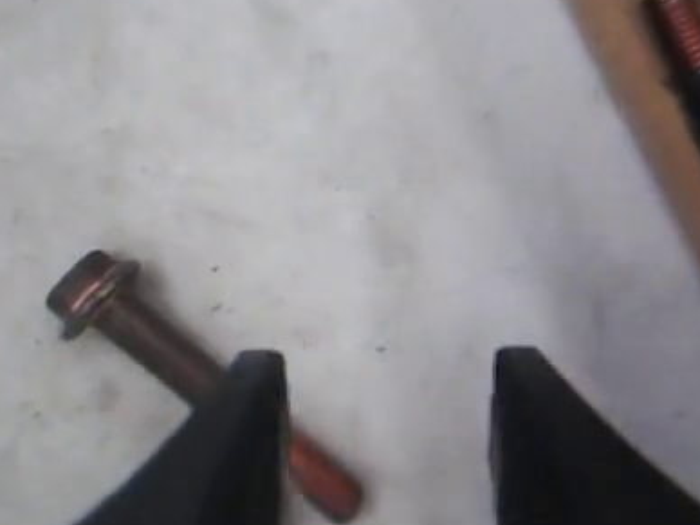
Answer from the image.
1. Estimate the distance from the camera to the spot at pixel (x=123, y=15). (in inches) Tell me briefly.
About 7 in.
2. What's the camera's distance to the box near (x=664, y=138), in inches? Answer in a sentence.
It's roughly 6 in from the lens.
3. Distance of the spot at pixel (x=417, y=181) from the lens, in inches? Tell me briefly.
About 7 in from the camera.
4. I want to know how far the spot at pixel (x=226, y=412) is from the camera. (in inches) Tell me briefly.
Somewhere near 4 in.
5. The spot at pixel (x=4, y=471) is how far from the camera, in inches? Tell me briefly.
Estimated at 8 in.
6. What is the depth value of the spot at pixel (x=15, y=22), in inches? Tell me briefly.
7 in from the camera.
